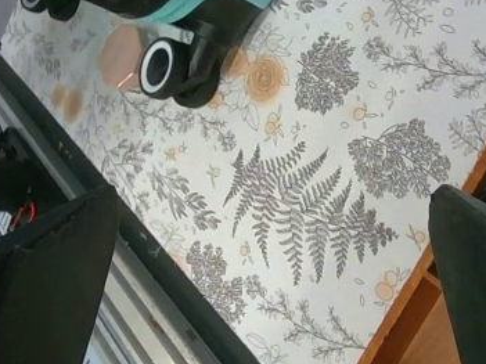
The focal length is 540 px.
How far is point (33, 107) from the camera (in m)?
0.70
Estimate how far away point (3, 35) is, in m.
0.79
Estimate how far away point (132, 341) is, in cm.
49.7
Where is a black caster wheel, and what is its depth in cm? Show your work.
Pixel: (164, 61)
Endpoints: (154, 97), (173, 40)
Size in pixels = √((173 − 154)² + (97 − 40)²) = 60 px
True size ≈ 5.0 cm
Depth = focal length × true size / size in pixels = 540 × 5.0 / 60 = 45.0 cm
